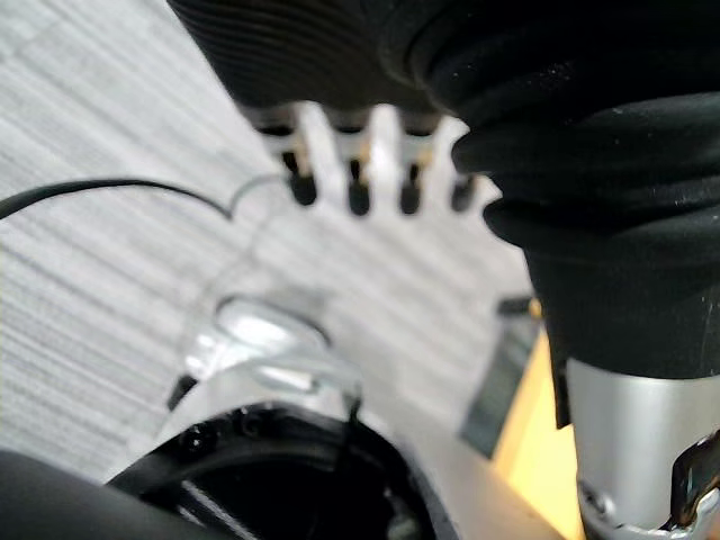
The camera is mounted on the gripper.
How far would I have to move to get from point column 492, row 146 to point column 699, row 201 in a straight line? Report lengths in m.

0.039 m

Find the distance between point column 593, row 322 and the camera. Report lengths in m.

0.079 m

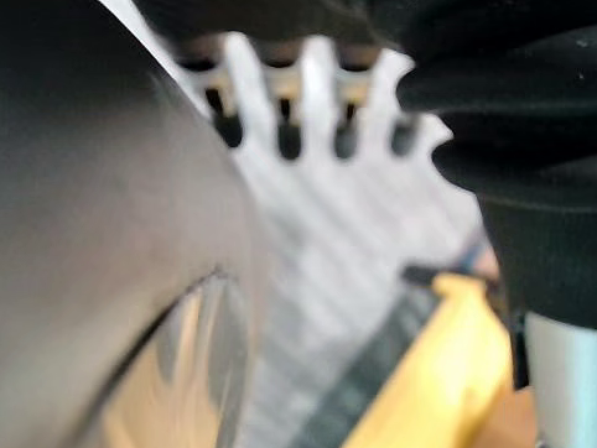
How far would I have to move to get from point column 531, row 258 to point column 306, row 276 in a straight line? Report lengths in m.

0.608 m

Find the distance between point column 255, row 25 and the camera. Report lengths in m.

0.091 m

